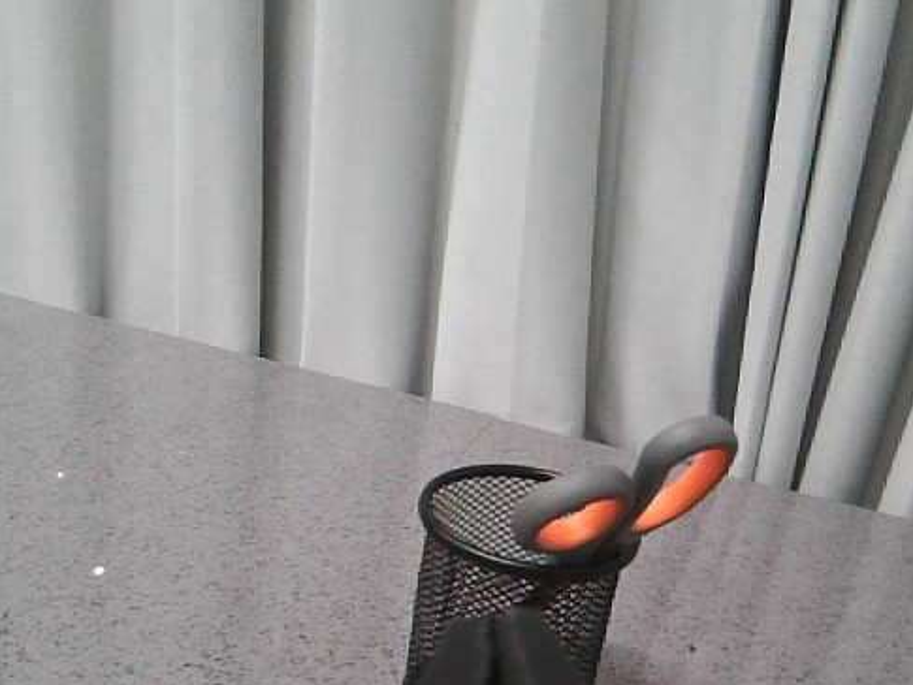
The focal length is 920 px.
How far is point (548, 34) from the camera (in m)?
0.642
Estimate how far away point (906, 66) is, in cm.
60.4
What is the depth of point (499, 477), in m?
0.389
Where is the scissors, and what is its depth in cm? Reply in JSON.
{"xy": [590, 512], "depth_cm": 29.7}
